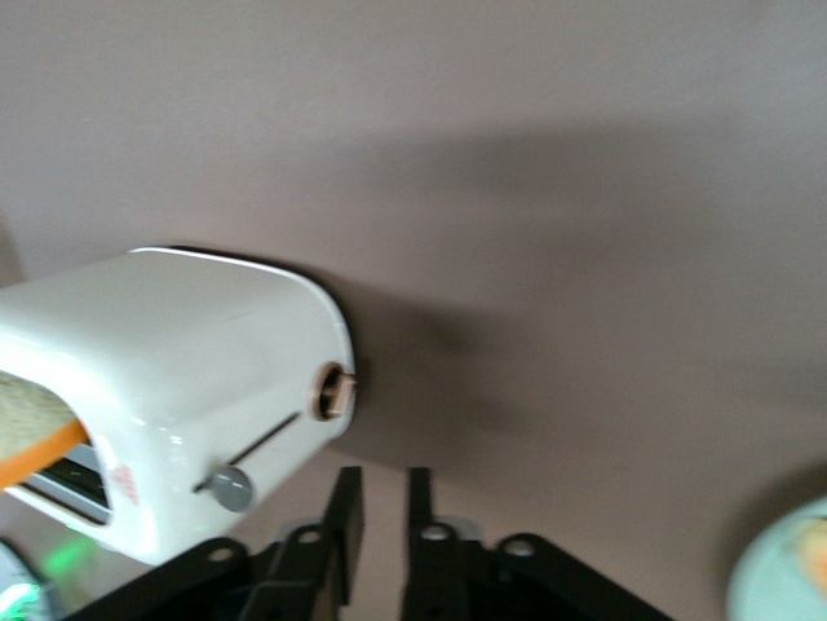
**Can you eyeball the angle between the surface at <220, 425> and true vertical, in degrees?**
approximately 3 deg

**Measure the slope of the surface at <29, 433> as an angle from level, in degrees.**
approximately 79 deg

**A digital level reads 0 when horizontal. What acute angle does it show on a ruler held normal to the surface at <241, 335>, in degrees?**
approximately 2 deg

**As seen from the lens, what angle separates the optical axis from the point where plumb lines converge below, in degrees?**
approximately 33 deg

